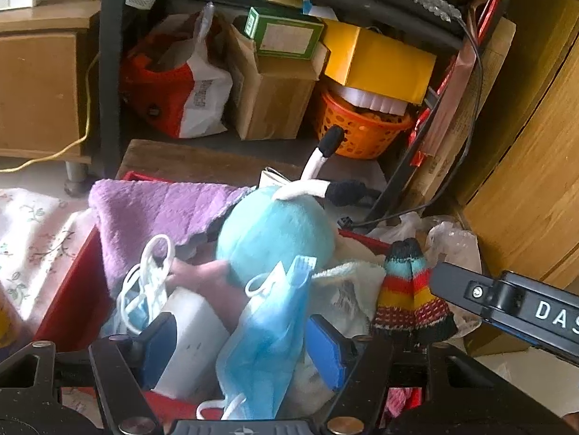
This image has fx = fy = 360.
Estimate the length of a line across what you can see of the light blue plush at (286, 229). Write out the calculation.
True span ≈ 7.6 cm
Endpoints: (217, 244), (330, 221)
Span in the image = √((330 − 217)² + (244 − 221)²) = 115 px
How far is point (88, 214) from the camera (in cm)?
34.7
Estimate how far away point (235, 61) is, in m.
0.60
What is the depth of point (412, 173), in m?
0.63
